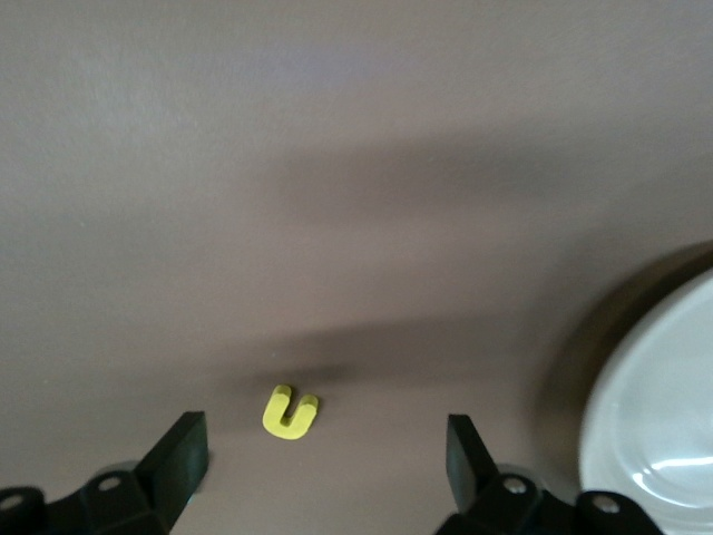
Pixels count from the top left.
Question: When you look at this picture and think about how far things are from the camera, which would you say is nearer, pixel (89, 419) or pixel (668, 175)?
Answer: pixel (668, 175)

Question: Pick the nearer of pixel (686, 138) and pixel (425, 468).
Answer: pixel (686, 138)

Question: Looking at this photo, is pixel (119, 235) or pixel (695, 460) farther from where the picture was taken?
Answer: pixel (695, 460)

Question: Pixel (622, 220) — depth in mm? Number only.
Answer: 190

